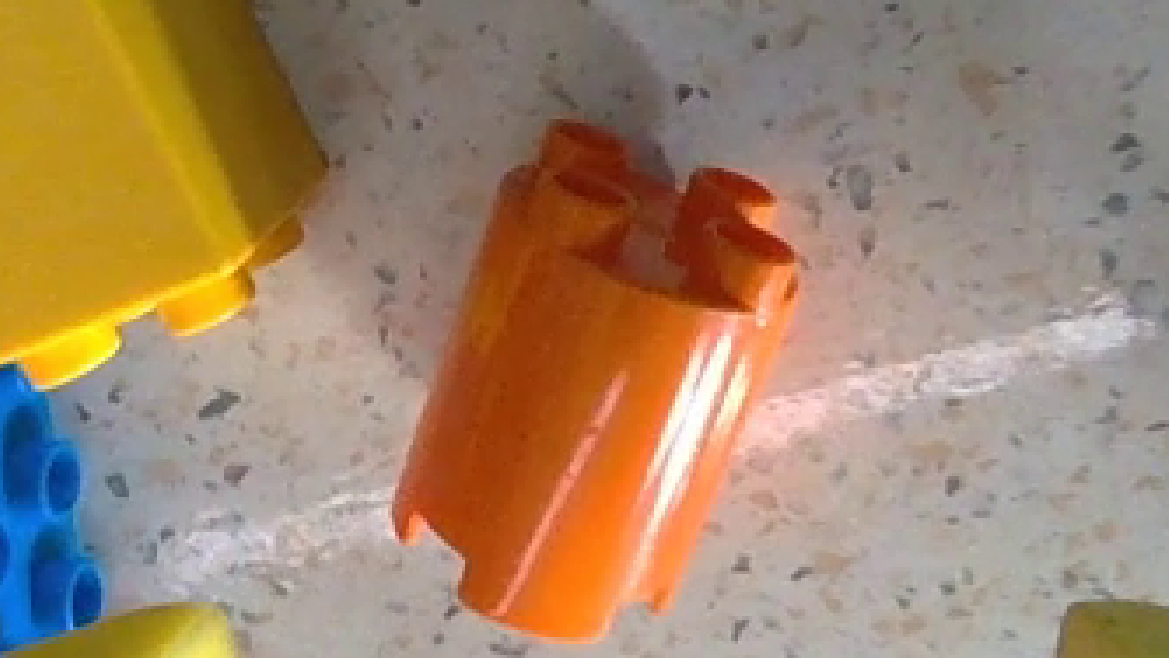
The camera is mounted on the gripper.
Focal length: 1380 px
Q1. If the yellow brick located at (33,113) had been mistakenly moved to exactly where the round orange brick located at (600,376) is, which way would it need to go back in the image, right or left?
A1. left

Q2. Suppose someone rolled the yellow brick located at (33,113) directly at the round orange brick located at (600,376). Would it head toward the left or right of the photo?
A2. right

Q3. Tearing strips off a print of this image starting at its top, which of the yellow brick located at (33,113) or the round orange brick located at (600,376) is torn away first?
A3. the yellow brick

